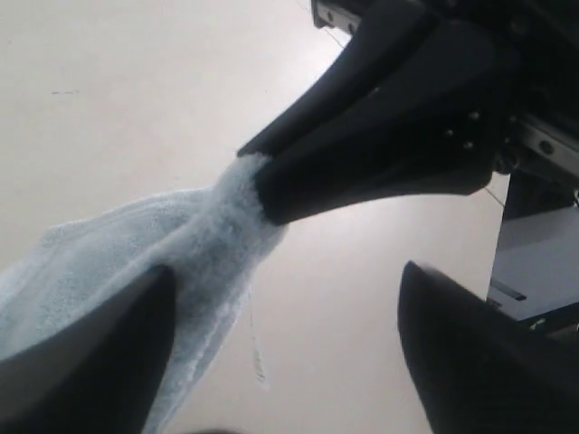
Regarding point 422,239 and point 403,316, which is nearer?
point 403,316

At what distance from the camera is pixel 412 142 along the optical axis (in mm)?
116

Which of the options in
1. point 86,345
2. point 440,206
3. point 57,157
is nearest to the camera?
point 86,345

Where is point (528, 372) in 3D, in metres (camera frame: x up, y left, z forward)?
(-0.026, -0.035, 0.066)

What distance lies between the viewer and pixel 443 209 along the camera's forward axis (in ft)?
1.92

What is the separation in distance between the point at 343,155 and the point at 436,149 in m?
0.03

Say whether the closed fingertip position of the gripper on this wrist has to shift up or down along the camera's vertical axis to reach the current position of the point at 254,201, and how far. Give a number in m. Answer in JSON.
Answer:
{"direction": "up", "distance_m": 0.031}

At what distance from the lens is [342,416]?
13.27 inches

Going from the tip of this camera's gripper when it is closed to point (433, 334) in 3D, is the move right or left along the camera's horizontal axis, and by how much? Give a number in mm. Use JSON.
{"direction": "right", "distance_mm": 30}

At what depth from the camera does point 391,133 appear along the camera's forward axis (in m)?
0.11

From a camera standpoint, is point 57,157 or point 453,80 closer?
point 453,80

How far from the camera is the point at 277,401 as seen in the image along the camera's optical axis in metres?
0.32

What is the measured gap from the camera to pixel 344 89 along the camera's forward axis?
0.12m

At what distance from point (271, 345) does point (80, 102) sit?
9.83 inches

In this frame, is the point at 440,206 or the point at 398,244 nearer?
the point at 398,244

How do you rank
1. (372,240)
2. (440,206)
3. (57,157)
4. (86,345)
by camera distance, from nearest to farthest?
(86,345)
(57,157)
(372,240)
(440,206)

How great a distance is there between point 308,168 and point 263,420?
0.818ft

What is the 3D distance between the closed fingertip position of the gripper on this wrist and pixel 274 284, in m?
0.26

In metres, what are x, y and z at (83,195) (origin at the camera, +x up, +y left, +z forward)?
(0.001, 0.148, 0.325)

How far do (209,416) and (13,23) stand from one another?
35.0cm

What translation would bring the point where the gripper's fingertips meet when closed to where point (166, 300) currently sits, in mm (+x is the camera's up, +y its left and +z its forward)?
(7, 31, -12)

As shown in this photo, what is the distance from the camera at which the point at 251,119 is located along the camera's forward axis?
1.556ft

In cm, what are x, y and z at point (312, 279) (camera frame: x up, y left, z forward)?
(-7.4, -2.2, 39.5)

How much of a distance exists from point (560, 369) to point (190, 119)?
0.40m

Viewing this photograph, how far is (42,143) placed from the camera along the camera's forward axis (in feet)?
1.09

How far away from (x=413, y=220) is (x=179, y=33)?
342 millimetres

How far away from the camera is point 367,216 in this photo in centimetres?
48.9
